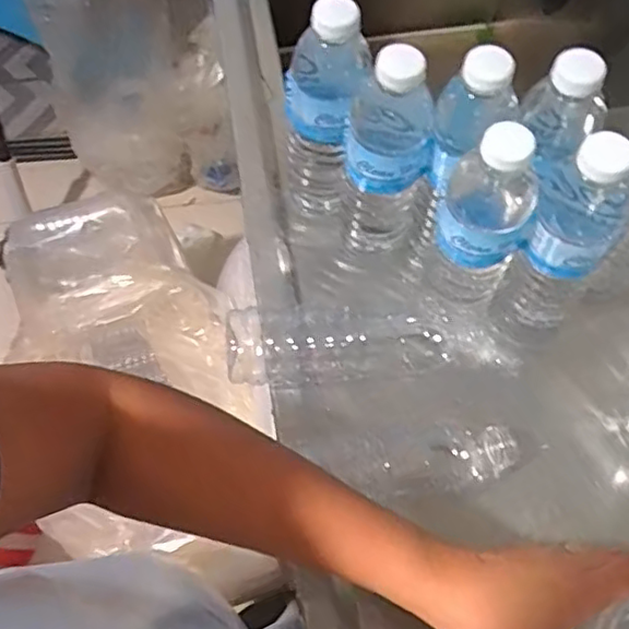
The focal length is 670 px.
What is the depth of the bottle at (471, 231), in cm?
49.8
